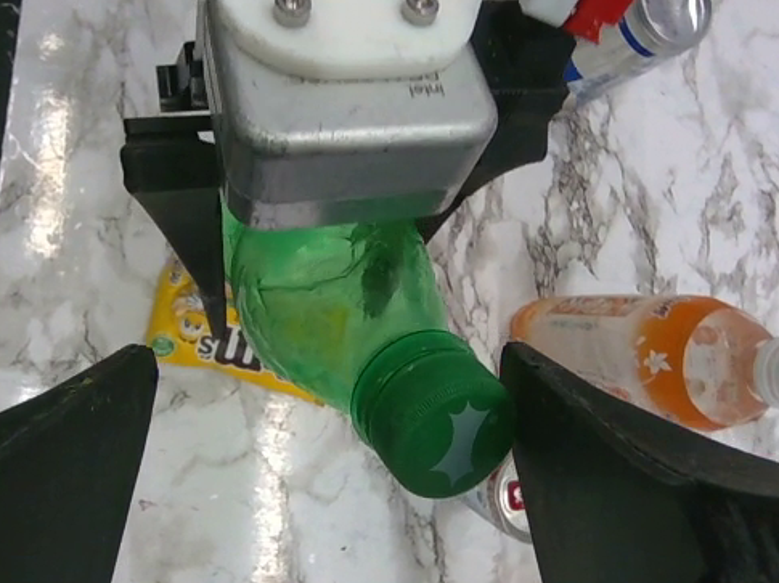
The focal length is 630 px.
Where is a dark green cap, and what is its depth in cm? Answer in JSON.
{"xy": [432, 410], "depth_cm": 12.1}
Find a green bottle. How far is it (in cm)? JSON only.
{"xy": [339, 305], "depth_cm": 15.1}
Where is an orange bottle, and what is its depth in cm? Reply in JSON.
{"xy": [693, 360], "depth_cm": 28.6}
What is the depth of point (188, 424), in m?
0.407
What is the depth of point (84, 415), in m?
0.110
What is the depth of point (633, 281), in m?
0.487
